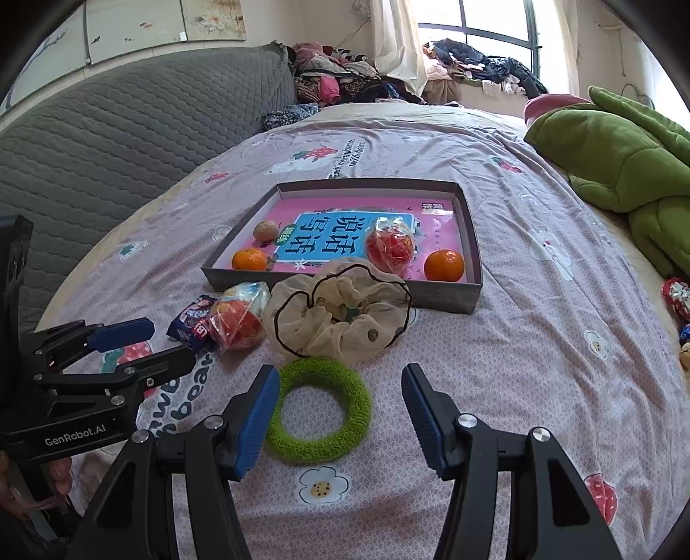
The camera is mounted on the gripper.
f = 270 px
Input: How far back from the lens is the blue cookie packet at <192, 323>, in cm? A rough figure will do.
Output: 23 centimetres
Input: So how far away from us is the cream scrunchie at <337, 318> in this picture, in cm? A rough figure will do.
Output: 19 centimetres
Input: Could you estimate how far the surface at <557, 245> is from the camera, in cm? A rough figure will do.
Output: 27 centimetres
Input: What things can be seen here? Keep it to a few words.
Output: Bed, shallow box, orange fruits, scrunchie, green ring, wrapped snacks, clothes, green plush, robot grippers
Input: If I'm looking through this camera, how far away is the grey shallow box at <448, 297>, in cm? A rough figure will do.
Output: 22 centimetres
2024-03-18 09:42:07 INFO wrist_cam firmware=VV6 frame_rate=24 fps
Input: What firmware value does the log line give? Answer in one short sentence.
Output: The log line gives the firmware as VV6.
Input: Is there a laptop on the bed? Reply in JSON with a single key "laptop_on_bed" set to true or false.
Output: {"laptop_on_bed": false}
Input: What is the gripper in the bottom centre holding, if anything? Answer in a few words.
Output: Nothing, its jaws are open
